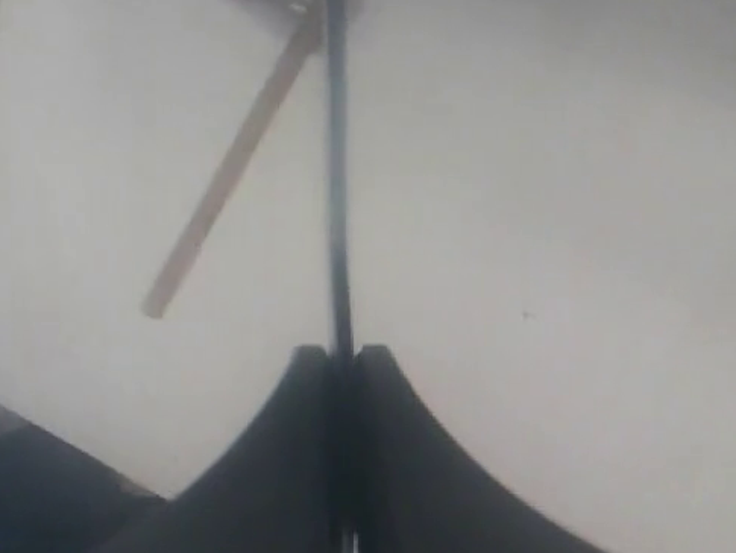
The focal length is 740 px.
> Compute the depth of the point located at [337, 158] in camera coordinates. I need it in mm. No need to be exact.
324 mm.
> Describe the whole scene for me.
Two dark gripper fingers come up from the bottom of the view and hold a thin, dark, upright object between their tips. Behind it is a plain pale surface, with a brownish stick-like object slanting down at the left. A dark area shows in the bottom left corner, beyond the edge of the pale surface.
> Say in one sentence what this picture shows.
A robot's dark gripper grips a thin, dark, upright object over a pale surface, with a brownish stick-like shape to the left.
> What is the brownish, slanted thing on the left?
A thin, straight stick-like object
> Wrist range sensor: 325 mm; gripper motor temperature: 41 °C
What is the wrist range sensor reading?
The wrist range sensor reads 325 mm.
